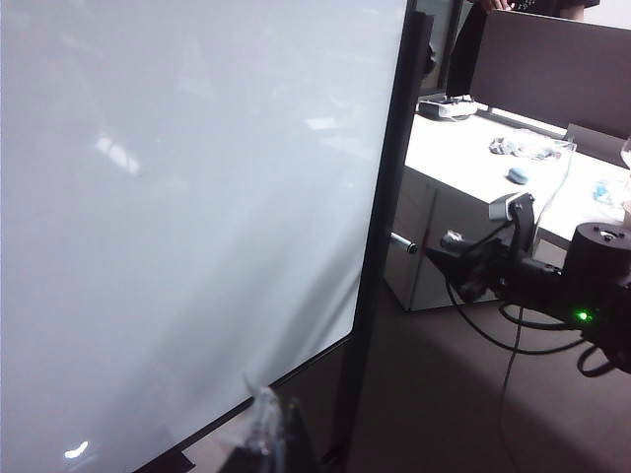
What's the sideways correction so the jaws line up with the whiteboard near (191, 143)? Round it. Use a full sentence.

For the fingers to line up with the whiteboard near (191, 143), the hand should shift 4 in left.

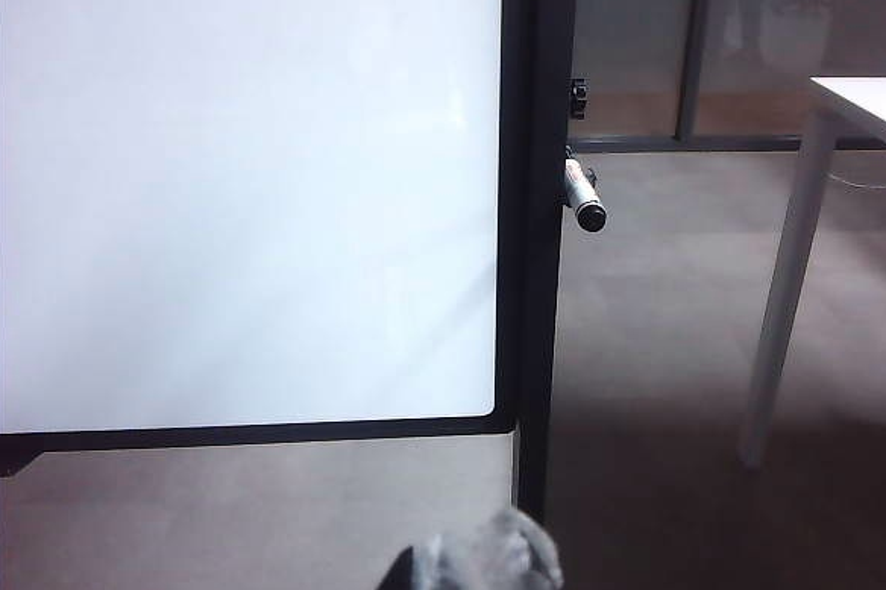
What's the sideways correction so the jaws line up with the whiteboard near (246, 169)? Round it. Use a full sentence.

For the fingers to line up with the whiteboard near (246, 169), the hand should shift 5 in left.

